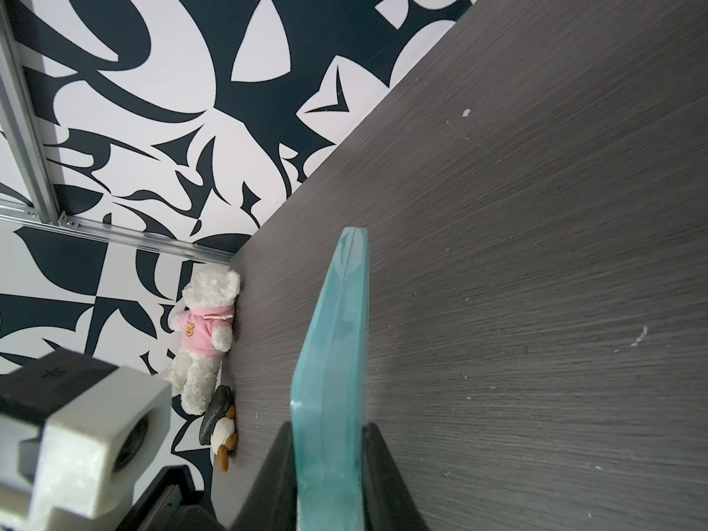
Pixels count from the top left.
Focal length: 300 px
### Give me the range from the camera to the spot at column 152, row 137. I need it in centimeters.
~47.8 centimeters.

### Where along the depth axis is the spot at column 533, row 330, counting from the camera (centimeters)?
~21.1 centimeters.

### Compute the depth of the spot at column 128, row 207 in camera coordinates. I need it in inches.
~25.4 inches.

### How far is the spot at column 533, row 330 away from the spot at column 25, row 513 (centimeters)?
~25.3 centimeters.

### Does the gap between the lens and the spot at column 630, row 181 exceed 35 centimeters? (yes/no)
No.

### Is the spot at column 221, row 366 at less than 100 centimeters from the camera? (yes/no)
Yes.

